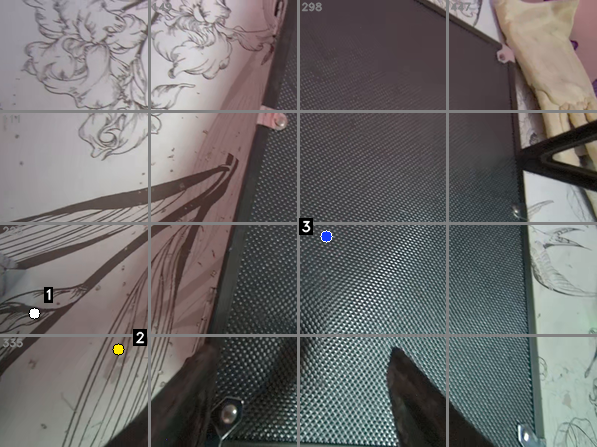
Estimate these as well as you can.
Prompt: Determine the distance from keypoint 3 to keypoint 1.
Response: 16.4cm

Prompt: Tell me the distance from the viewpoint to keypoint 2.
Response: 14.8cm

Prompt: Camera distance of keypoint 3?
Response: 13.2cm

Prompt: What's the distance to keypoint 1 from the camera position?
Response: 14.0cm

